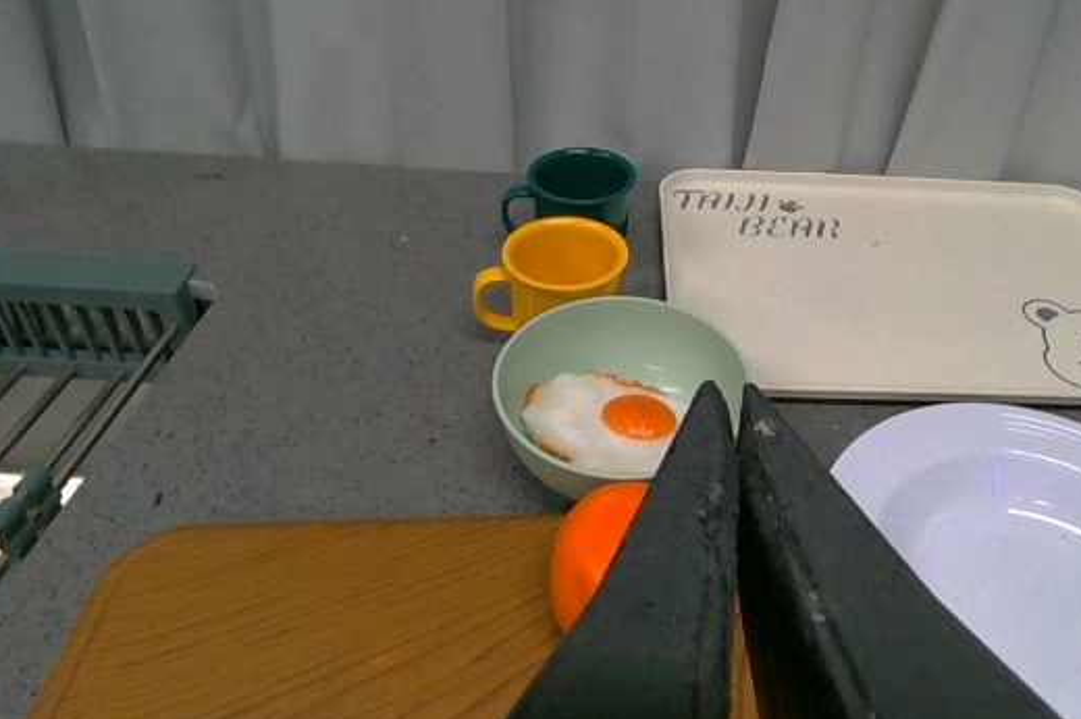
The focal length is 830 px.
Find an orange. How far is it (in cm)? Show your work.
Position in the image: (589, 537)
Opposite edges: (553, 607), (616, 483)
Apparent span = sqrt((616 - 553)^2 + (607 - 483)^2) = 139 px
True span ≈ 5.4 cm
Depth = focal length * true span / apparent span = 830 * 5.4 / 139 = 32.2 cm
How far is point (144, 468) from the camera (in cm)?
43.3
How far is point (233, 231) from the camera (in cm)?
63.0
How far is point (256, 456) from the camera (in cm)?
44.2
